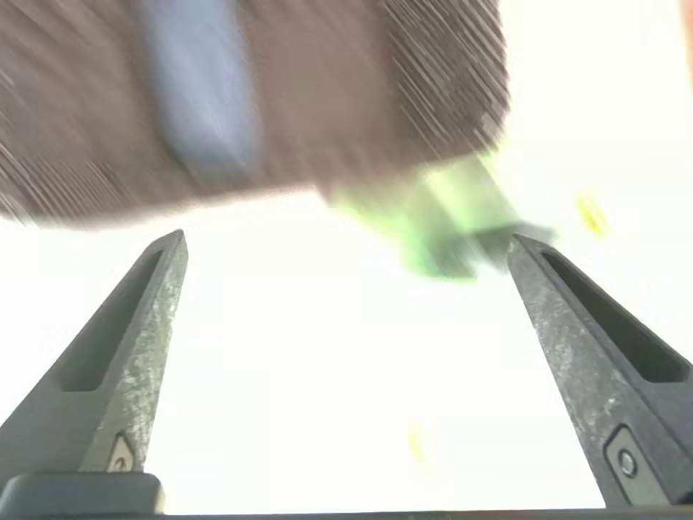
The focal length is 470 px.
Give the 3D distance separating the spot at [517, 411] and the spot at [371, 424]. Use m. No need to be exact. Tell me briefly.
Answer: Close to 0.12 metres.
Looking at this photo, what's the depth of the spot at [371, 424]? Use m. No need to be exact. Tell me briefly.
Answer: Depth: 0.35 metres.
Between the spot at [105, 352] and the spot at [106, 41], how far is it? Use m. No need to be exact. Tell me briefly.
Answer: About 0.29 metres.
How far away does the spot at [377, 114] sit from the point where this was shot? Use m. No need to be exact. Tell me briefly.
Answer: Roughly 0.35 metres.
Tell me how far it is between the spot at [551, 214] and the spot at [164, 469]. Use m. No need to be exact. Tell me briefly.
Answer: Close to 0.35 metres.
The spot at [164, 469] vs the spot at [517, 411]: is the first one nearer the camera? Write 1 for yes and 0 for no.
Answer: 1
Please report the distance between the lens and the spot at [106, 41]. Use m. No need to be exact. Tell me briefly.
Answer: That's 0.31 metres.
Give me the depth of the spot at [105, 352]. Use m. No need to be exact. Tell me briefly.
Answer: Approximately 0.12 metres.
